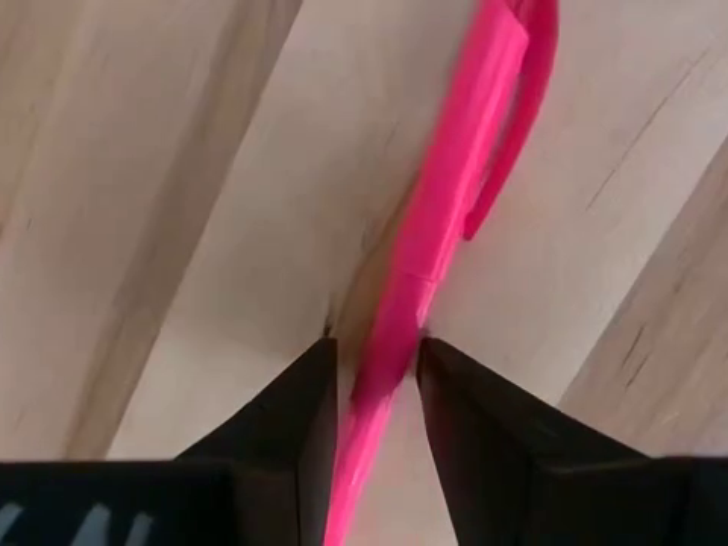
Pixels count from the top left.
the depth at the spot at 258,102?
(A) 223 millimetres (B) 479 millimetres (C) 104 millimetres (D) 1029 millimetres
(C)
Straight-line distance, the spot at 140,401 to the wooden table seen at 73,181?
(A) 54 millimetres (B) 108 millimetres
(A)
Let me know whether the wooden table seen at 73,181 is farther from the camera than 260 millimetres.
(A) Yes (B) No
(B)
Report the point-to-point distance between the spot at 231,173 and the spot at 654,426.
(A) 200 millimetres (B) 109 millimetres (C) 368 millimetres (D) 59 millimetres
(B)
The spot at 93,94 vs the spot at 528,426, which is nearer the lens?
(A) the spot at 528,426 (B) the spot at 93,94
(A)
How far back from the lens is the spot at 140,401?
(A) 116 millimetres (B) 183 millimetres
(A)
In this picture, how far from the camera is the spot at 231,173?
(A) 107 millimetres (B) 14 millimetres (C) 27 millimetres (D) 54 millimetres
(A)
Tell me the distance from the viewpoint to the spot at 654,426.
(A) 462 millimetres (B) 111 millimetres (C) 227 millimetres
(B)
